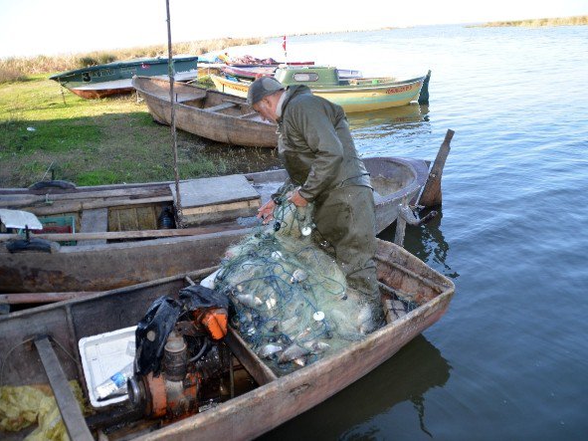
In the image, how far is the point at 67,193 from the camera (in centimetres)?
662

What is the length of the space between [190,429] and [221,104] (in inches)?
493

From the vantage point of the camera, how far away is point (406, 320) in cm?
439

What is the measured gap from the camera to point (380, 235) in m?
8.31

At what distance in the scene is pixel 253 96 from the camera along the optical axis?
175 inches

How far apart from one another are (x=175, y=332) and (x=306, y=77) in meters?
15.1

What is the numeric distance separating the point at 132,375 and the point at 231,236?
233 centimetres

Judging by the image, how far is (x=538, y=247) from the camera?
779cm

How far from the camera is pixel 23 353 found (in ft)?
13.4

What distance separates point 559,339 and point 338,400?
2985mm

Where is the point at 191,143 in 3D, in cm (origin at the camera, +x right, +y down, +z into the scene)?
(-298, -223, 1339)

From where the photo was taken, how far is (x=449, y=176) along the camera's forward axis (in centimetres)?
1142

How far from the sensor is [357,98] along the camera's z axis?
18480 millimetres

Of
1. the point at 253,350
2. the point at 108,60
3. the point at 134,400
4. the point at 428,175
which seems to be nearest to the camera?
the point at 134,400

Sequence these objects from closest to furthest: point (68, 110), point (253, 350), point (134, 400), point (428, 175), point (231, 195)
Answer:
point (134, 400), point (253, 350), point (231, 195), point (428, 175), point (68, 110)

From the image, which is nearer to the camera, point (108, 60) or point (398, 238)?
point (398, 238)

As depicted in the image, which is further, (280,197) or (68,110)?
(68,110)

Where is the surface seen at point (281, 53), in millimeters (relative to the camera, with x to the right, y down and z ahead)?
(-1203, -15678, 43052)

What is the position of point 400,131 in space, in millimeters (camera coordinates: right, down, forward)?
(3799, -3158, 16306)

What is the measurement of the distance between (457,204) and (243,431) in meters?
7.58

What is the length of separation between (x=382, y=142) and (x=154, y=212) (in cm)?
990

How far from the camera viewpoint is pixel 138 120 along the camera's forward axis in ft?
50.8
